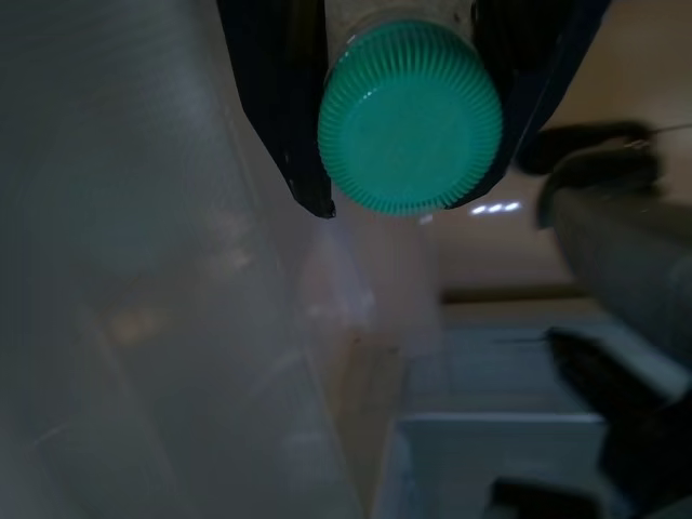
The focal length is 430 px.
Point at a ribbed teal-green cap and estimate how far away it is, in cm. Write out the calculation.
Pixel: (410, 118)
Endpoints: (319, 115), (502, 115)
Size in pixels = 502 - 319 = 183 px
True size ≈ 3.0 cm
Depth = focal length · true size / size in pixels = 430 · 3.0 / 183 = 7.0 cm
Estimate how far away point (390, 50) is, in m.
0.065
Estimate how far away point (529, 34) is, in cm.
6.8
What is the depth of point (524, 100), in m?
0.073
